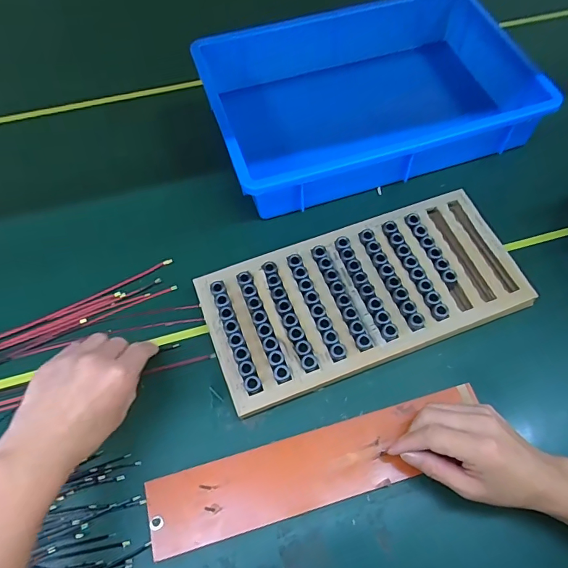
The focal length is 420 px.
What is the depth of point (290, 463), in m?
0.412
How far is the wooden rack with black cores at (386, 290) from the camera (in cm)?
49.5
